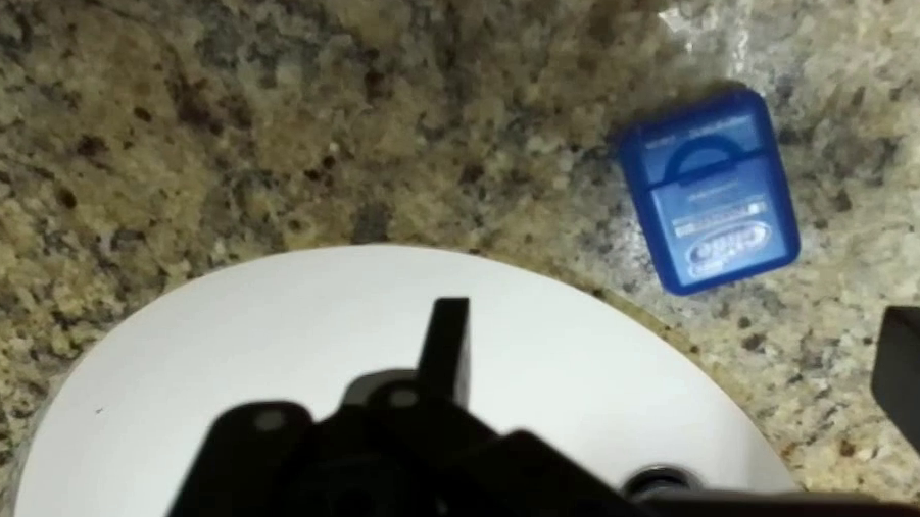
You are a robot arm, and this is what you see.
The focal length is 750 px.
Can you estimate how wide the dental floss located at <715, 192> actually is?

Probably around 4.0 cm.

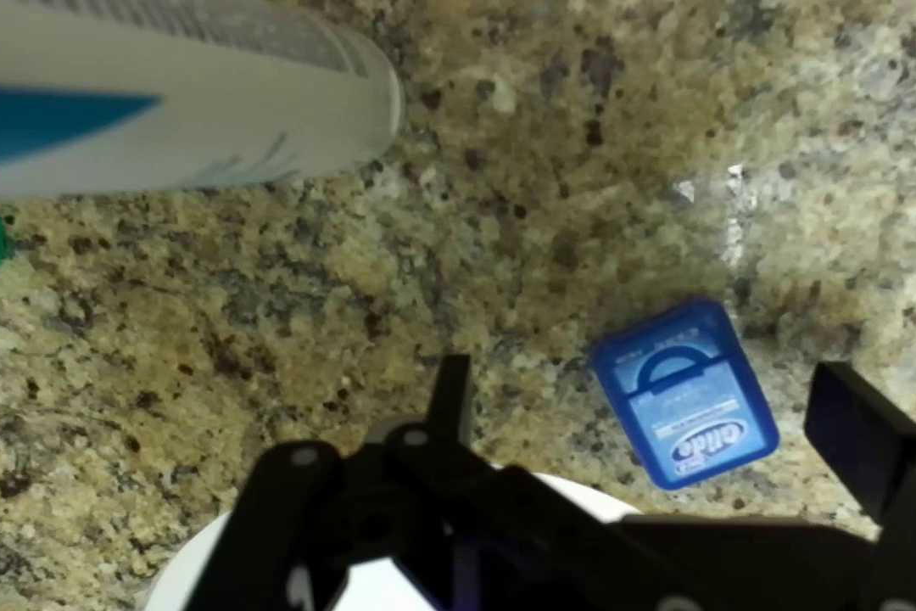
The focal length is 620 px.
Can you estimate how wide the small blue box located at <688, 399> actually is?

Probably around 3.9 cm.

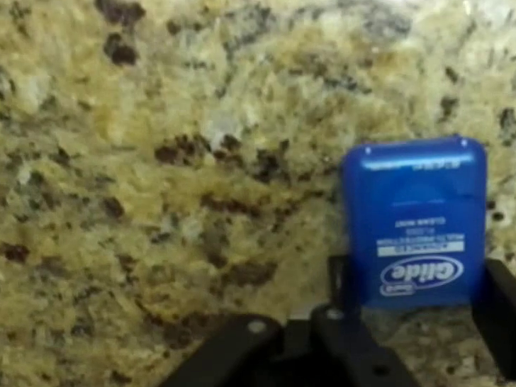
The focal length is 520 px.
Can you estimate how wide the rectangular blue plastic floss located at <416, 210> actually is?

Probably around 4.0 cm.

